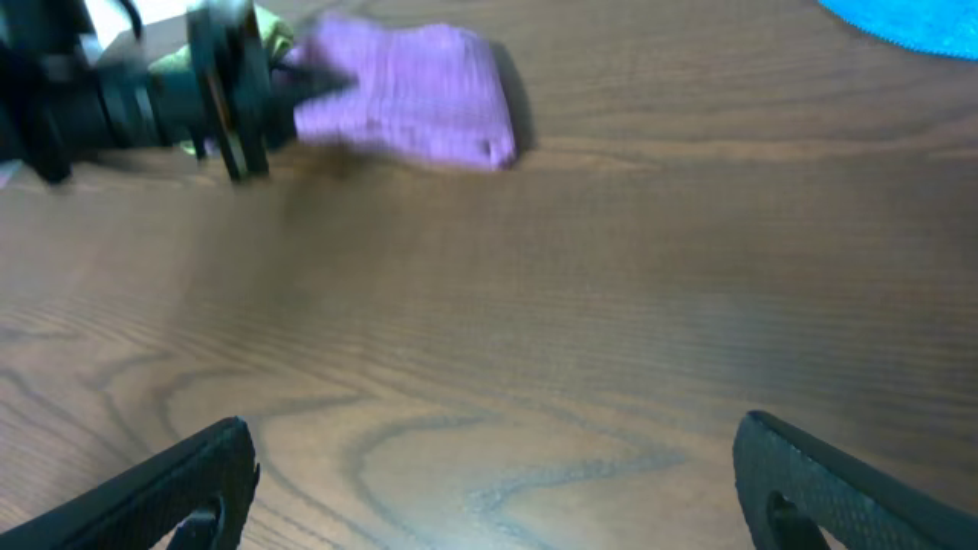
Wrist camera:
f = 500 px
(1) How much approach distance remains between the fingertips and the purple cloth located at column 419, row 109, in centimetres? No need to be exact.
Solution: Roughly 31 centimetres.
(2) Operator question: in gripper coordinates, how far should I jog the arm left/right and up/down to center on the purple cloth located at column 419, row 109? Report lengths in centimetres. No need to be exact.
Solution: Move 5 centimetres left and 3 centimetres up.
